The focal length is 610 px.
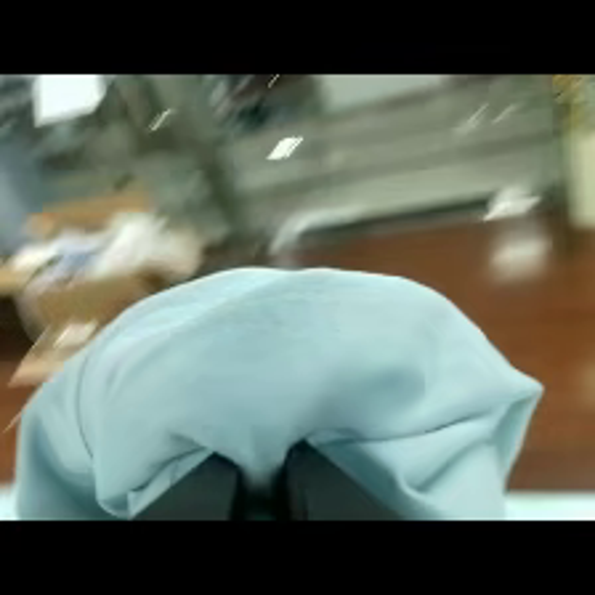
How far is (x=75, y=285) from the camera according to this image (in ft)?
5.524

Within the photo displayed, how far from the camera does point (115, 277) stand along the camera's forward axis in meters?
1.654

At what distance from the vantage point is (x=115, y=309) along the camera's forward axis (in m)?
1.723
